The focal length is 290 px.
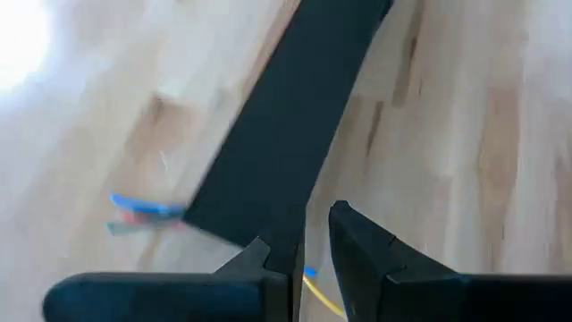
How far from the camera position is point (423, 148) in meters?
0.215

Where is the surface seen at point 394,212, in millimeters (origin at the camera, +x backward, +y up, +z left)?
(-196, -34, -72)

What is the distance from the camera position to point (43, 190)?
0.582ft

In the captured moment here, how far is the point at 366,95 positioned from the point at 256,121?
9.0cm

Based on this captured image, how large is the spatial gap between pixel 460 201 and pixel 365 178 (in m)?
0.071

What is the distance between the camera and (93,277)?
0.113 feet

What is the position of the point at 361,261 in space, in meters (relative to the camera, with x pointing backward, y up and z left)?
(-0.071, -0.024, -0.018)

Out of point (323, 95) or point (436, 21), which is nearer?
point (323, 95)

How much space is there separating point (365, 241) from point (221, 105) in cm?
16.5

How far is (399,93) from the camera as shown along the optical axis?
230mm

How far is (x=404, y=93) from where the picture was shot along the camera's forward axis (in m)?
0.231

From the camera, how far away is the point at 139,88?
20.8cm

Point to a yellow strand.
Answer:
(319, 296)

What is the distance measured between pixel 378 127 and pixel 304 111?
0.058 meters

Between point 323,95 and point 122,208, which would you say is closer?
point 122,208

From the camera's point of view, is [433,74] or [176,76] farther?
[433,74]

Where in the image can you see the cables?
(142, 213)

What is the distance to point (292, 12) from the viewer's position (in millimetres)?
247

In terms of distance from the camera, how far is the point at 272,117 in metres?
0.207
